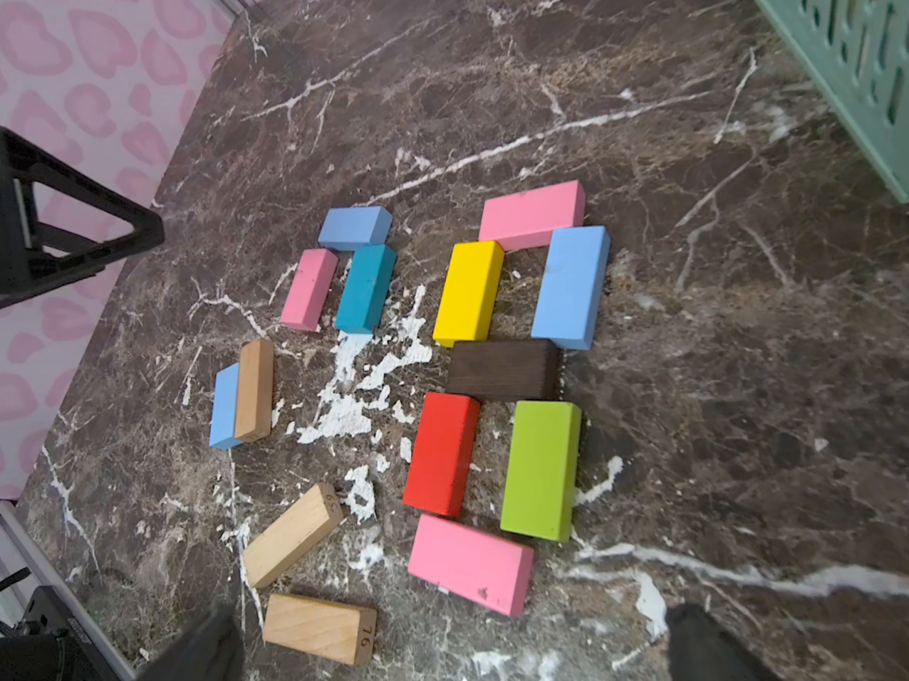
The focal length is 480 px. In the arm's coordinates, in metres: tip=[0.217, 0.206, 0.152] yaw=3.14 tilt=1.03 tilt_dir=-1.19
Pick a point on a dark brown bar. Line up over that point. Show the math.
Dark brown bar: pixel (505, 367)
Where the gripper would land: (629, 623)
Offset right in the picture ~ -0.043 m
Offset up in the picture ~ 0.114 m
Picture right, in the arm's axes = (cos(yaw), sin(yaw)) = (cos(3.14), sin(3.14)) = (-1.000, 0.002)
Picture up, in the arm's axes = (-sin(yaw), cos(yaw)) = (-0.002, -1.000)
Move = offset right * picture right + offset up * picture up = -0.043 * (-1.000, 0.002) + 0.114 * (-0.002, -1.000) = (0.043, -0.114) m
Goal = tip + move = (0.217, 0.206) + (0.043, -0.114) = (0.260, 0.092) m
Length of the move = sqrt(0.043**2 + (-0.114)**2) = 0.122 m
Lined up to begin with (within 0.02 m)? 0.122 >= 0.02, so no
